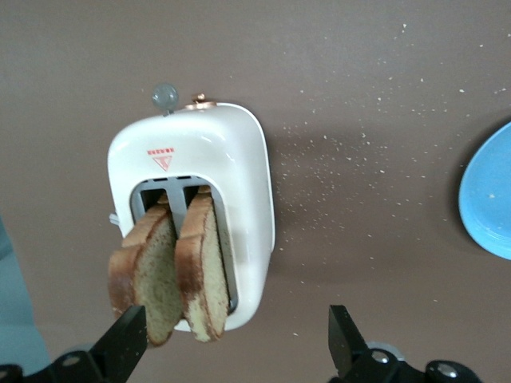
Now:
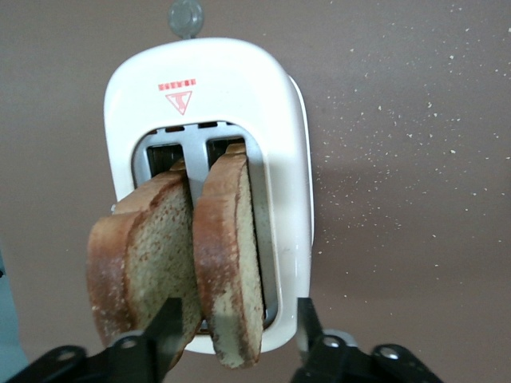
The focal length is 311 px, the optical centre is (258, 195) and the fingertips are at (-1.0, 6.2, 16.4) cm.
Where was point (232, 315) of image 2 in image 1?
[200, 312]
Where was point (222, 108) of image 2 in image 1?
[193, 167]
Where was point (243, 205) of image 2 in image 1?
[208, 238]
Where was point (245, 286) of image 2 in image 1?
[210, 292]
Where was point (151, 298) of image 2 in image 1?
[149, 299]
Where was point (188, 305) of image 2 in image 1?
[175, 300]
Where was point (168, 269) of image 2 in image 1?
[160, 278]
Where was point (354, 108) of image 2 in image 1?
[305, 136]
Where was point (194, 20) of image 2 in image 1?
[171, 97]
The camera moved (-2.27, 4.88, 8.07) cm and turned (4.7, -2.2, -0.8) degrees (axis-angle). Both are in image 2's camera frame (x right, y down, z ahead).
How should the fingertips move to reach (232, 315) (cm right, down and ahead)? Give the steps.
Same point in image 1: (200, 312)
Lens distortion: small
Without the rotation = (200, 312) rotated by (-4.7, 2.2, 0.8) degrees = (209, 340)
Disparity in y = 340 − 315 = 25 px
Pixels from centre = 340 − 195 = 145 px
Depth = (focal length × move down − pixels from centre × move ahead) ÷ disparity = (311 × 4.88 − 145 × 8.07) ÷ 25 = (1517.68 − 1170.15) ÷ 25 = 347.53 ÷ 25 = 13.9 cm
Right of the camera = (x − centre x) × depth ÷ focal length = (232 − 258) × 13.9 ÷ 311 = -1.2 cm
Down from the camera = (y − centre y) × depth ÷ focal length = (315 − 195) × 13.9 ÷ 311 = 5.4 cm
Offset = (right, down, depth) − fingertips = (-1.2, 5.4, 13.9) − (-1.0, 6.2, 16.4) = (-0.2, -0.8, -2.5) cm
Would closing now pinch that exact spot? yes
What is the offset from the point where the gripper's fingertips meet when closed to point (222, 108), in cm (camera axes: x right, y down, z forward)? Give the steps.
Same point in image 1: (193, 167)
Lens distortion: small
Without the rotation = (193, 167) rotated by (-4.7, 2.2, 0.8) degrees = (206, 192)
Disparity in y = 192 − 108 = 84 px
Pixels from centre = 192 − 195 = -3 px
Depth = (focal length × move down − pixels from centre × move ahead) ÷ disparity = (311 × 4.88 − (-3) × 8.07) ÷ 84 = (1517.68 − (-24.21)) ÷ 84 = 1541.89 ÷ 84 = 18.4 cm
Right of the camera = (x − centre x) × depth ÷ focal length = (222 − 258) × 18.4 ÷ 311 = -2.1 cm
Down from the camera = (y − centre y) × depth ÷ focal length = (108 − 195) × 18.4 ÷ 311 = -5.1 cm
Offset = (right, down, depth) − fingertips = (-2.1, -5.1, 18.4) − (-1.0, 6.2, 16.4) = (-1.1, -11.3, 2.0) cm
Would closing now pinch that exact spot? no
